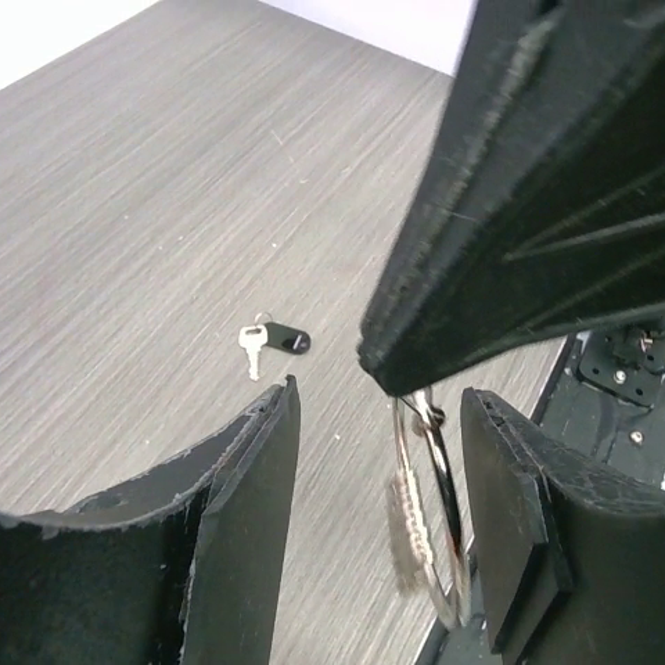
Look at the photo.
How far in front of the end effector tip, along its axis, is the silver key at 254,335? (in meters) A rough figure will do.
0.22
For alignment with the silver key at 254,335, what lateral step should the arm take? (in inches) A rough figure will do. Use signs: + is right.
-5
